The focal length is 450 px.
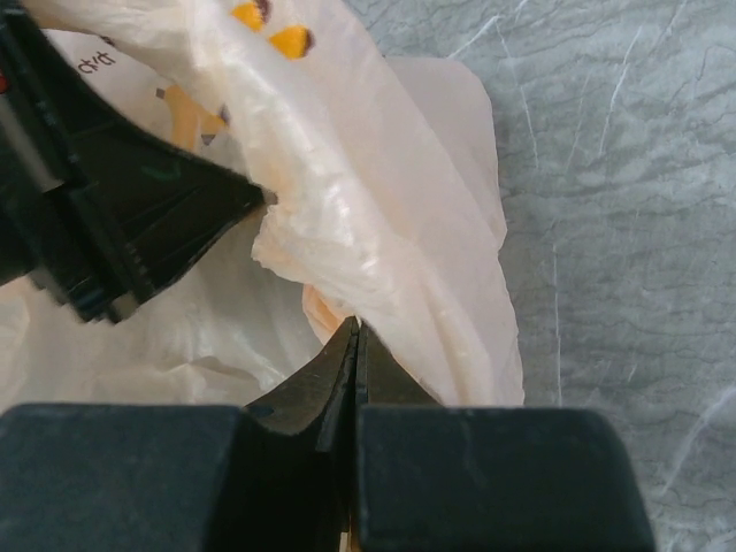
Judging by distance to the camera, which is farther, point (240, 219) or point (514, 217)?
point (240, 219)

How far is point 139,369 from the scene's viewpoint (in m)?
0.261

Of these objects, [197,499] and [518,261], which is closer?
[197,499]

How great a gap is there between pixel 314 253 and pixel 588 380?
0.381 ft

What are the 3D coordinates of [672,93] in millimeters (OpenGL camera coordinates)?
(108, 66, -164)

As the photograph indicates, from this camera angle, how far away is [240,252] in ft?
0.790

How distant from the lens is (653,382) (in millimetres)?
163

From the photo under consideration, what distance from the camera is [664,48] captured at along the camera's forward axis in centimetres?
16.5

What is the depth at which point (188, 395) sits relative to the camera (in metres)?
0.243

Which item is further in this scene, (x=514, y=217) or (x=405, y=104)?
(x=514, y=217)

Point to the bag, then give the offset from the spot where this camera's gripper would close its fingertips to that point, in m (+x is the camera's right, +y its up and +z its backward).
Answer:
(391, 254), offset (0.009, 0.024, 0.027)

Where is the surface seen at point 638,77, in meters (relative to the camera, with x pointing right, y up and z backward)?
(0.099, 0.074, -0.169)

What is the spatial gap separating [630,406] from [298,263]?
132 mm

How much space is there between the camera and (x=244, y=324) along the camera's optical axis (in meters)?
0.236

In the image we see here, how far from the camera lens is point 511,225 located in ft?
0.611

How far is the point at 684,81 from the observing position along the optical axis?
0.533 ft

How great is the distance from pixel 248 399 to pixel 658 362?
0.606 ft

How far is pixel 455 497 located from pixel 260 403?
0.059 m
